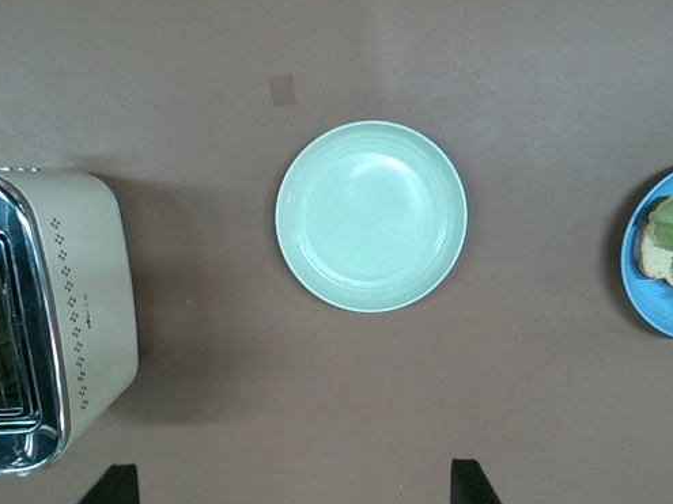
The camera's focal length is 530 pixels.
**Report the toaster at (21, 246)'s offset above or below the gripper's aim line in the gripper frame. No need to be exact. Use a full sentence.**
According to the wrist camera, the toaster sits relative to the claw's center line at 6 centimeters up.

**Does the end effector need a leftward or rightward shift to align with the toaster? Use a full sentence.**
Aligning the TCP with the toaster requires a shift to the left.

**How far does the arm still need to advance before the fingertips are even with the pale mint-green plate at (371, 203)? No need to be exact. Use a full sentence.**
Measured along the approach axis, the fingertips are short of the pale mint-green plate by 41 centimeters.

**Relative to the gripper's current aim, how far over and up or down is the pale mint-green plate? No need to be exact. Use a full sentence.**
You point straight at the pale mint-green plate after moving 5 centimeters to the right and 10 centimeters up.

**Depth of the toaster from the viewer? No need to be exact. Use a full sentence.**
The toaster appears at a camera distance of 39 centimeters.

